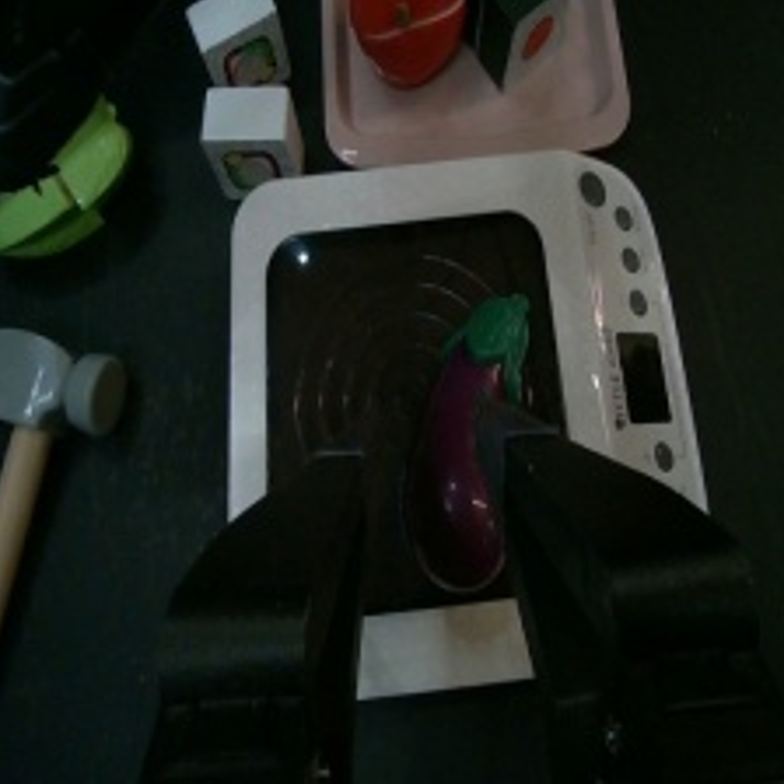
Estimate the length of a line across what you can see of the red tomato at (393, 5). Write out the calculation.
Physical size ≈ 5.7 cm
Edge pixels: (351, 5), (467, 5)
Size in pixels = 467 - 351 = 116 px
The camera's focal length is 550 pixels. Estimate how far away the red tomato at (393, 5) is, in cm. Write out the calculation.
Distance from the camera = focal length * physical size / size in pixels = 550 * 5.7 / 116 = 27.0 cm
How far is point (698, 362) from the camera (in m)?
0.252
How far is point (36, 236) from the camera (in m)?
0.250
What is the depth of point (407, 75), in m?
0.280
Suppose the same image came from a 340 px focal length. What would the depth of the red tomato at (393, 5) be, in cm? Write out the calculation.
Distance from the camera = focal length * physical size / size in pixels = 340 * 5.7 / 116 = 16.7 cm
